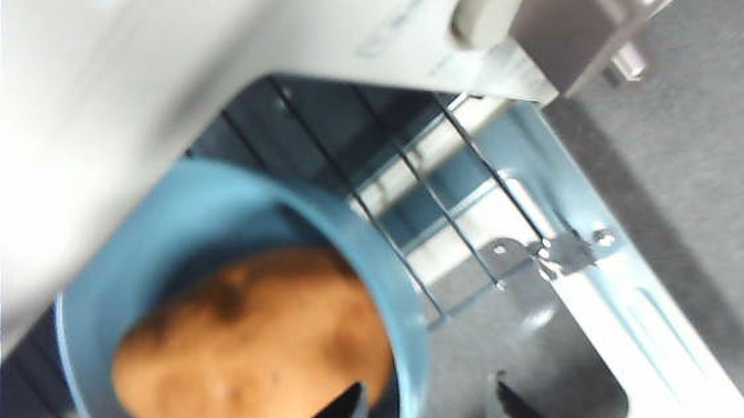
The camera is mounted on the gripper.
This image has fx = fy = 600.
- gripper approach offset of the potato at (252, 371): 2.8 cm
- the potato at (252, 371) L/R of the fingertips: left
